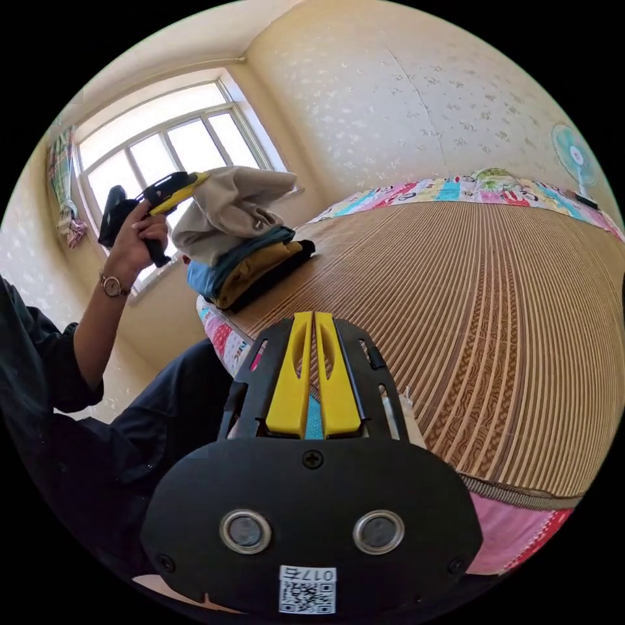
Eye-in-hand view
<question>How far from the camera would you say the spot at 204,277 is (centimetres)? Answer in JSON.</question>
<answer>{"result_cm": 44.9}</answer>
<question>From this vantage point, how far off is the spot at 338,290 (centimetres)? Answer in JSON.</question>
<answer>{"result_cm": 33.3}</answer>
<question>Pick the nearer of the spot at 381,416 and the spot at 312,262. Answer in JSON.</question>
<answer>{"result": "spot at 381,416"}</answer>
